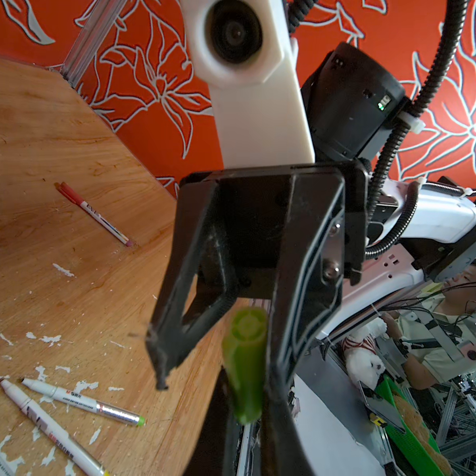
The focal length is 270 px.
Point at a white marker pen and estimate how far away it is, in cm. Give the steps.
Pixel: (80, 402)
Edges: (22, 381), (144, 423)
Apparent size = sqrt((144 - 22)**2 + (423 - 381)**2) = 129 px
Actual size ~ 13.2 cm
Depth = focal length * actual size / apparent size = 270 * 13.2 / 129 = 27.6 cm
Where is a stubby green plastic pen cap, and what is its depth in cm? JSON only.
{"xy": [242, 371], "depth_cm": 7.8}
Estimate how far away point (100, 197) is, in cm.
49.7
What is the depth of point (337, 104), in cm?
17.6
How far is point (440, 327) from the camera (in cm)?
73.3
